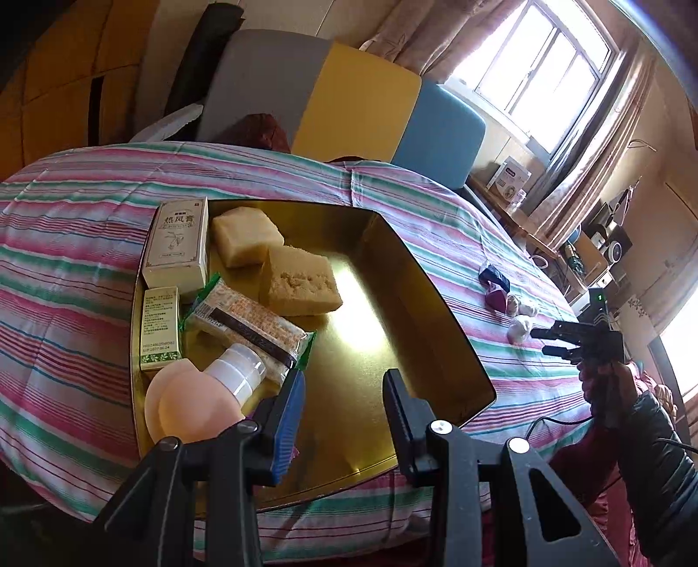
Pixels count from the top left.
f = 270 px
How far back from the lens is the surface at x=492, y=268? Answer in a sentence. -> The camera sees the surface at x=492, y=268 at a depth of 48.6 centimetres.
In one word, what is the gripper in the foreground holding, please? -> Nothing
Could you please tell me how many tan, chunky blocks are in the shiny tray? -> Two blocks
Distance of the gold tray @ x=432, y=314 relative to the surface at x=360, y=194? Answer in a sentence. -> The actual distance between the surface at x=360, y=194 and the gold tray @ x=432, y=314 is close to 31.0 centimetres.
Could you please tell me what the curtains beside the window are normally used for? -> They are normally used to block light and give privacy.
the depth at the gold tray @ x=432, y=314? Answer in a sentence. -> The distance between the lens and the gold tray @ x=432, y=314 is 28.2 centimetres.
